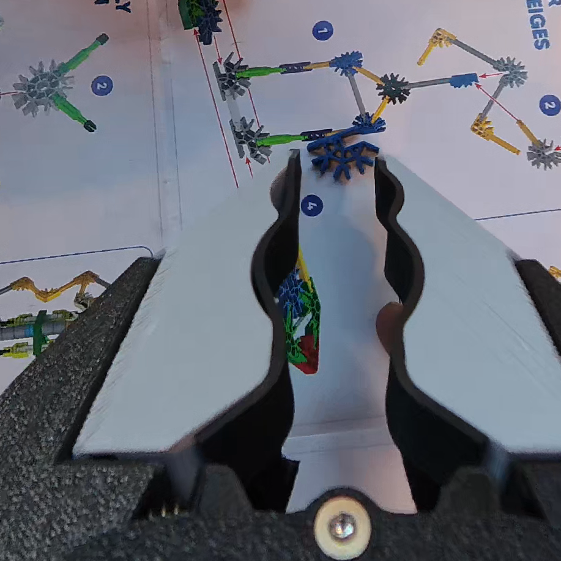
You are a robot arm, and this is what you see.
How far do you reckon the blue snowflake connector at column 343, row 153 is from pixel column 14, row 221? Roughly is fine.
108 millimeters

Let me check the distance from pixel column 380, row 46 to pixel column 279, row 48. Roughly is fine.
33 millimeters

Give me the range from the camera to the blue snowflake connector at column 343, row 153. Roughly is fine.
150 millimeters

